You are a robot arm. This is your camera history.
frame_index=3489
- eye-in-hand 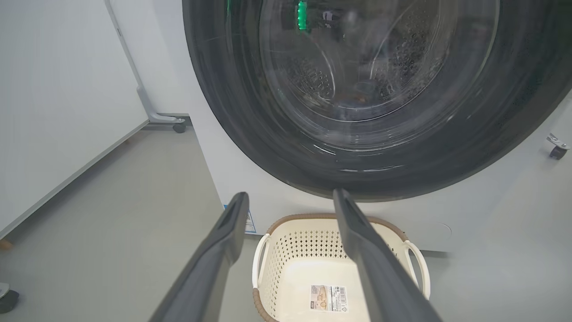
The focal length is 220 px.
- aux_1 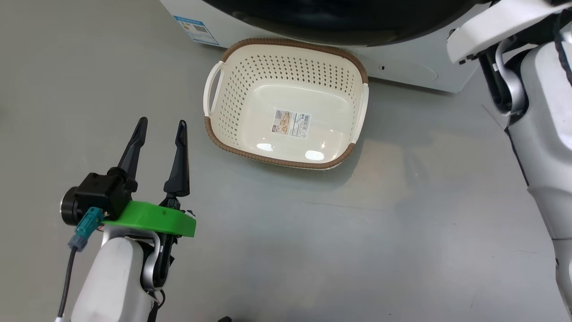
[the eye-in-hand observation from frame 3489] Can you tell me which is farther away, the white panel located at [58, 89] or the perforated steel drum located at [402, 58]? The white panel.
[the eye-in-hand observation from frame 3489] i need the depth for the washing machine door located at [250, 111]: 35.3 cm.
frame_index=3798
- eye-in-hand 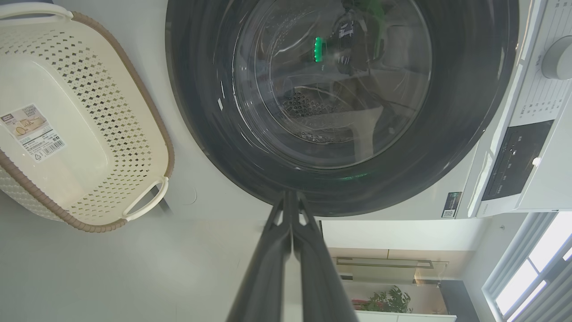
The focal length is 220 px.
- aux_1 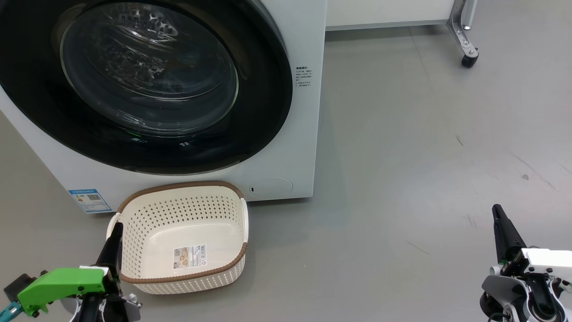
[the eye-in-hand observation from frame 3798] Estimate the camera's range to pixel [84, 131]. 39.2 cm.
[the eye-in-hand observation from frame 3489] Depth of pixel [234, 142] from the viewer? 38.9 cm.
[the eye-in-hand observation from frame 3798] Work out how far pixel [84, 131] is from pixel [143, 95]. 14.5 cm.
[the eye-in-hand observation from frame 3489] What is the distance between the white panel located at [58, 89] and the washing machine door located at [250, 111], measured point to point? 73.4 cm.
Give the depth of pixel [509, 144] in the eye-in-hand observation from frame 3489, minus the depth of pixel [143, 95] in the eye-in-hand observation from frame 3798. -7.7 cm.
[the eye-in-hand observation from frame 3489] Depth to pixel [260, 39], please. 31.6 cm.
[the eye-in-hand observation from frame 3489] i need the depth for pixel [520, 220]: 61.6 cm.
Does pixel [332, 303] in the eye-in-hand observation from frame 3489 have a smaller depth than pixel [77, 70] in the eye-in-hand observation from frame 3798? No.
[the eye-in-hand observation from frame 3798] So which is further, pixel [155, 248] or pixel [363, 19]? Pixel [155, 248].
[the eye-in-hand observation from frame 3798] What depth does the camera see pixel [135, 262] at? 52.7 cm.
